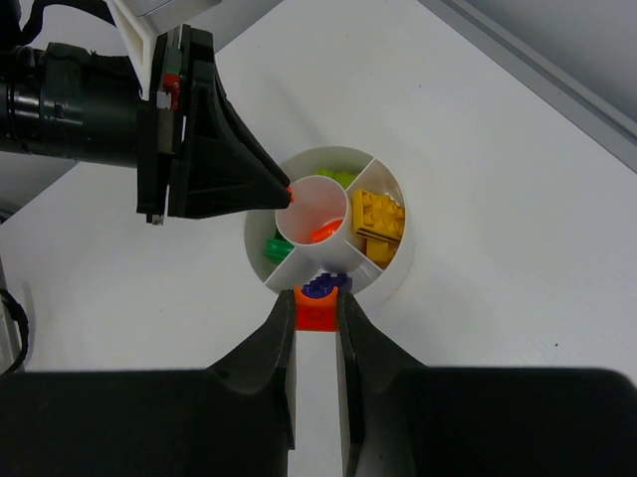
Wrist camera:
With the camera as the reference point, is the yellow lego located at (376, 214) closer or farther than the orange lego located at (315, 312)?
farther
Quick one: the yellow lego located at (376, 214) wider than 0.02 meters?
yes
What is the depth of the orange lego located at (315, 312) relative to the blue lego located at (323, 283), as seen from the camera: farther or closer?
closer
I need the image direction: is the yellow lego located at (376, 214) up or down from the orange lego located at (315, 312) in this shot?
up
